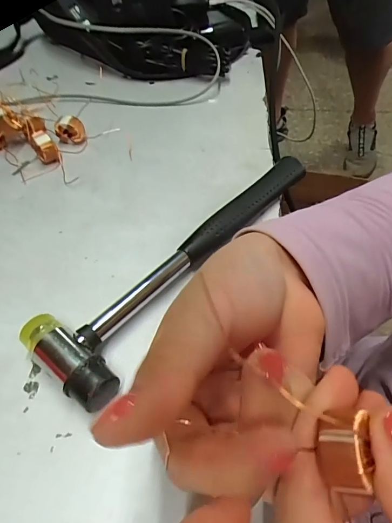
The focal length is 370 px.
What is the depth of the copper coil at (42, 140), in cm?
32.7
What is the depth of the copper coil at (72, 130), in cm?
33.8
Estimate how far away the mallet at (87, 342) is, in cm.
24.9
